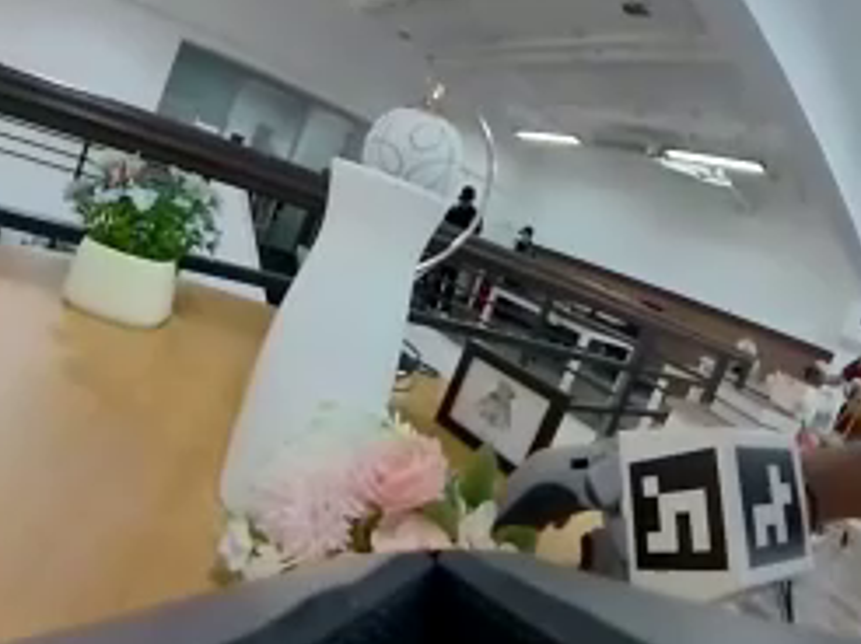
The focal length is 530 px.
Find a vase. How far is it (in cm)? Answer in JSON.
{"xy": [341, 323], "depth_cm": 30.4}
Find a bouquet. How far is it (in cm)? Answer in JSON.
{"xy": [365, 484], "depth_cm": 22.8}
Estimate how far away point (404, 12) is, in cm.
555.0
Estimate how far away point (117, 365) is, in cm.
44.1
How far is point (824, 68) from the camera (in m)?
1.993
